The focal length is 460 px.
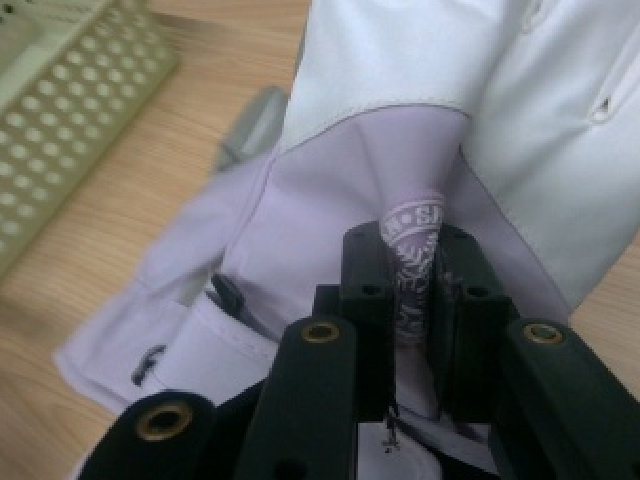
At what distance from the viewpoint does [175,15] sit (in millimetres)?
457

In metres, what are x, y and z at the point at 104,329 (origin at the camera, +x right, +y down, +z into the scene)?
(-0.121, 0.051, 0.270)

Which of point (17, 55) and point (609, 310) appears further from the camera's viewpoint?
point (17, 55)

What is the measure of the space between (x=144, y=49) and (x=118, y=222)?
5.71 inches

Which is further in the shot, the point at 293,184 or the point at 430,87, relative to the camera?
the point at 293,184

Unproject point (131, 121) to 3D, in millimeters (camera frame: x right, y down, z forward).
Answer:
(-156, -100, 397)

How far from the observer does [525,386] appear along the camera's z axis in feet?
0.206

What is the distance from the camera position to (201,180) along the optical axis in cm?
34.4

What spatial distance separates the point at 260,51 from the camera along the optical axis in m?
0.398

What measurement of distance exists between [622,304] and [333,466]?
0.232 meters

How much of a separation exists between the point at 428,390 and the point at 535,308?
0.039 meters

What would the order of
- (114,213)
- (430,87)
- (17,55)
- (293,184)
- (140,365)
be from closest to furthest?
(430,87)
(293,184)
(140,365)
(114,213)
(17,55)

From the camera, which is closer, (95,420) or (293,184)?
(293,184)

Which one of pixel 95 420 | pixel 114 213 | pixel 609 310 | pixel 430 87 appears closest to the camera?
pixel 430 87

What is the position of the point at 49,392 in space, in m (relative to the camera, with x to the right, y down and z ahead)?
(-0.164, 0.093, 0.293)

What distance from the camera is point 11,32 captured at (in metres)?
0.482

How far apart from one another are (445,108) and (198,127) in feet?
1.045

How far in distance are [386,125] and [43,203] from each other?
1.120 ft

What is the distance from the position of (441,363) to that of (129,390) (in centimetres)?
21.3

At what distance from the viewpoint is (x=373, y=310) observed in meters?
0.076

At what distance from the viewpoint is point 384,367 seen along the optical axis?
0.079m

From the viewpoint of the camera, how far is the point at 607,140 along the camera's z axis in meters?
0.099

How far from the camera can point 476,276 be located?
0.258ft
